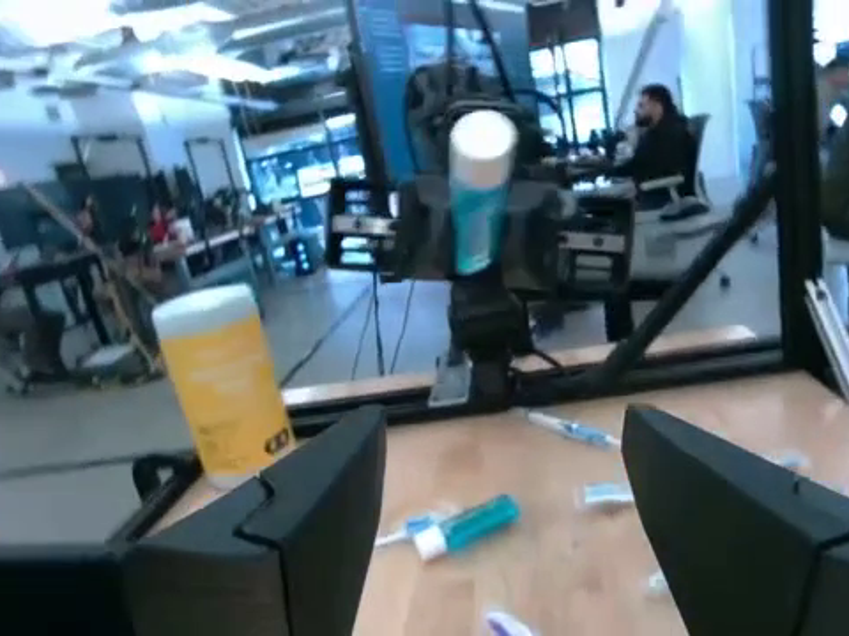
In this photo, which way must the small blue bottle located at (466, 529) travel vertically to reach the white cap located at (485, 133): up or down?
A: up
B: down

A

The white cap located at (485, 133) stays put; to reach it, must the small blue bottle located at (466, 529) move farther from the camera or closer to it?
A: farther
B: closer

B

